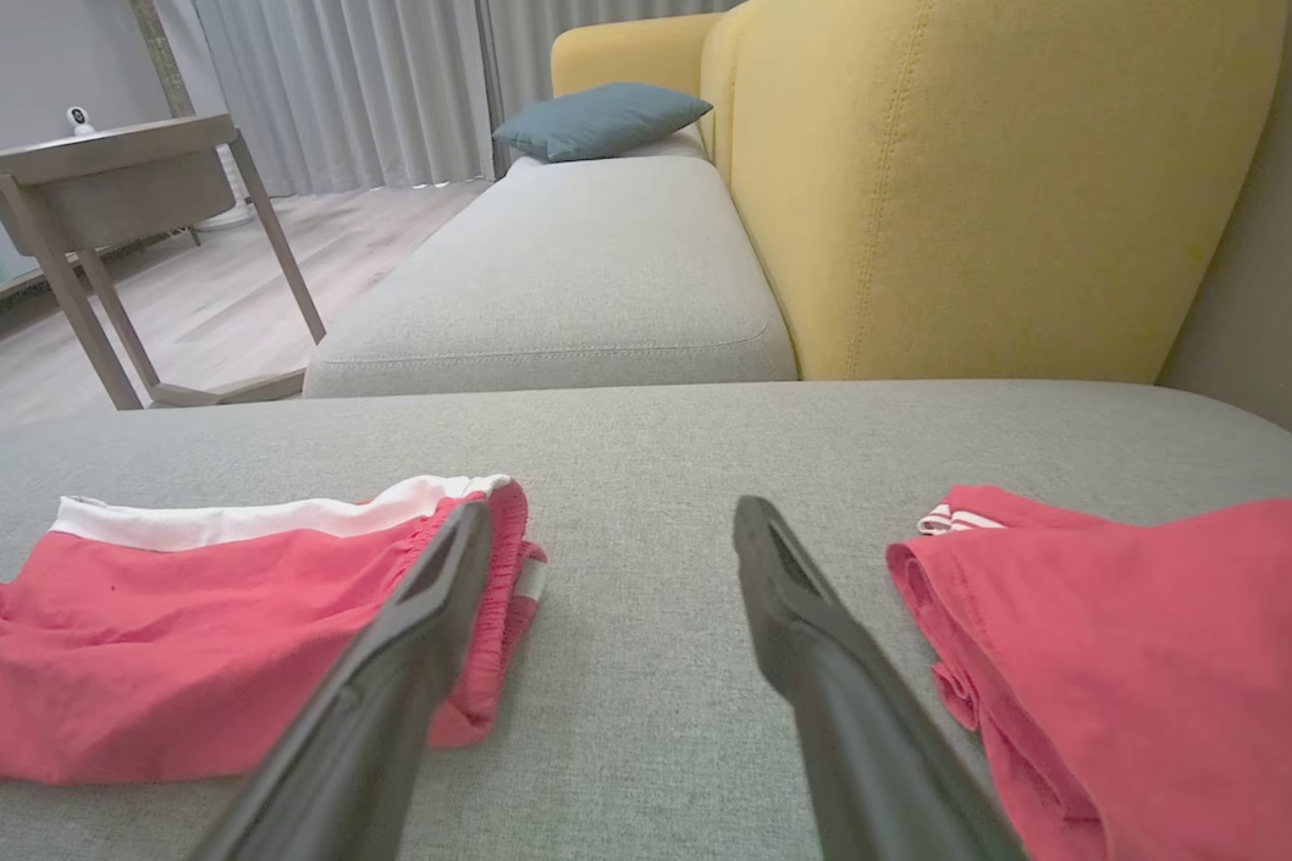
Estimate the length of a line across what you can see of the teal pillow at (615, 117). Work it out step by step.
True span ~ 51.7 cm
Opposite edges: (511, 146), (694, 97)
Apparent span = sqrt((694 - 511)**2 + (146 - 97)**2) = 189 px
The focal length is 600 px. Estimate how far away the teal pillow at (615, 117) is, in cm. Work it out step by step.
Distance from the camera = focal length * true span / apparent span = 600 * 51.7 / 189 = 164.1 cm
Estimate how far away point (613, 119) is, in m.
1.546
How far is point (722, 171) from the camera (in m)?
1.512
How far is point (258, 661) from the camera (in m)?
0.195
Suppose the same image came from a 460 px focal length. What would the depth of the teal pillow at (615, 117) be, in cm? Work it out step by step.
Distance from the camera = focal length * true span / apparent span = 460 * 51.7 / 189 = 125.8 cm
